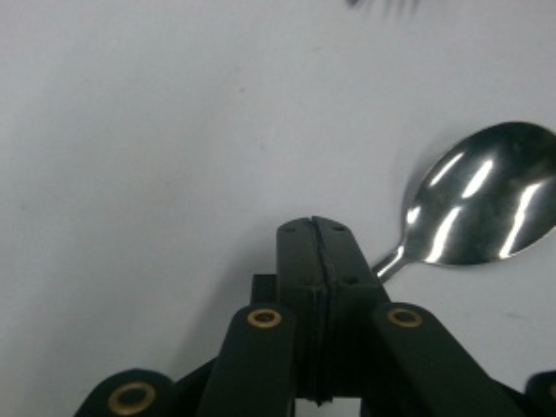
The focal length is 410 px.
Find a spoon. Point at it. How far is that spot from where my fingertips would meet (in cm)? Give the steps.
Where the fingertips would meet: at (307, 252), depth ≈ 11.4 cm
Spoon: at (494, 198), depth ≈ 11.9 cm
Forward = object depth - fingertip depth = 11.9 - 11.4 = 0.5 cm
Right of the fingertips ≈ 5.6 cm
Down from the fingertips ≈ -1.6 cm
Straight-line distance = √(forward² + right² + down²) = √(0.5² + 5.6² + (-1.6)²) = 5.8 cm
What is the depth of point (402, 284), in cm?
11.6
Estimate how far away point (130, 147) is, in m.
0.122
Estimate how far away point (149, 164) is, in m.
0.121
